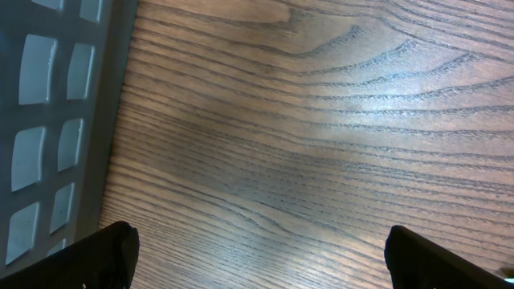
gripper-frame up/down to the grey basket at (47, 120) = Up: 3.4 centimeters
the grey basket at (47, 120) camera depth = 10.8 centimeters
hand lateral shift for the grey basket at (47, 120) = Left: 8.7 centimeters
